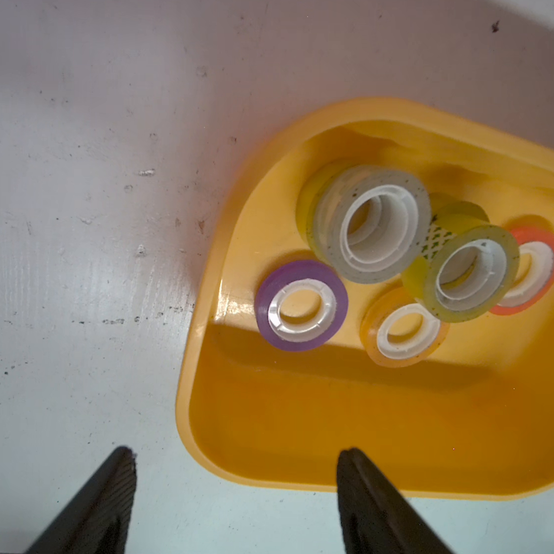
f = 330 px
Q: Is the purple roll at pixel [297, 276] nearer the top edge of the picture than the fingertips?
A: yes
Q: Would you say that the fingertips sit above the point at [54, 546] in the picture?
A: yes
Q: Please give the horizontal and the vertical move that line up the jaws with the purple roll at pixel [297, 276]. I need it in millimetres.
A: 35 to the right and 8 up
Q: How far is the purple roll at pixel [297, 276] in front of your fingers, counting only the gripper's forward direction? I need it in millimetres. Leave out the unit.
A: 100
